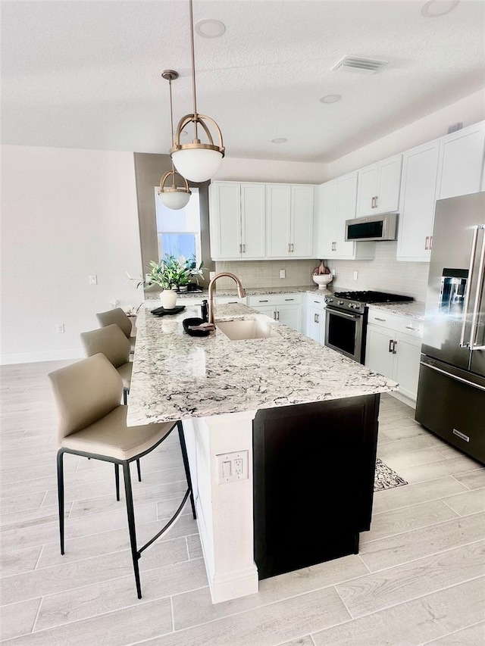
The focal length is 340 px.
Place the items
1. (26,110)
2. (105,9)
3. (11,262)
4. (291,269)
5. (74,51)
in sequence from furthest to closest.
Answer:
(291,269) > (11,262) > (26,110) > (74,51) > (105,9)

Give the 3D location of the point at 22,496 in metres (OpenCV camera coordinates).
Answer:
(-1.39, 1.10, 2.16)

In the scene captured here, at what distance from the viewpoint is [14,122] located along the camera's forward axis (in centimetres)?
354

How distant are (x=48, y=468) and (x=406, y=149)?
4592 millimetres

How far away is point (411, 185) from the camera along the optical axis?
131 inches

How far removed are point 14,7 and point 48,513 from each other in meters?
2.86

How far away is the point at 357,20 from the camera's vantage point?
2035 millimetres

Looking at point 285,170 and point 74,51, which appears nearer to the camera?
point 74,51

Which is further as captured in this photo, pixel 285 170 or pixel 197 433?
pixel 285 170

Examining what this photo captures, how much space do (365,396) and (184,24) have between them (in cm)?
235

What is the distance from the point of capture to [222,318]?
2.82 metres

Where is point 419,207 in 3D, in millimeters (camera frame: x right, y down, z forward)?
(1681, -1102, 3254)

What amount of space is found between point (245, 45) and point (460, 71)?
1.69 meters

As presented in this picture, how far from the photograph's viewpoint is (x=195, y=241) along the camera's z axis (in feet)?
17.3

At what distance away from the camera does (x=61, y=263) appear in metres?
4.69

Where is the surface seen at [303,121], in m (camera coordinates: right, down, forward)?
(0.64, -2.12, 3.60)

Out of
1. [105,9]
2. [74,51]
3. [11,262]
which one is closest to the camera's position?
[105,9]

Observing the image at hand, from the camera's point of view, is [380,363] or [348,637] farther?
[380,363]

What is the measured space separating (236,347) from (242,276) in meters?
3.43

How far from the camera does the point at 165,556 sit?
1723 millimetres

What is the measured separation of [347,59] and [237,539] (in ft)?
9.98

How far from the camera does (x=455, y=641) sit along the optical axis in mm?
1319

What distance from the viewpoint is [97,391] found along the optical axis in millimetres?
1732
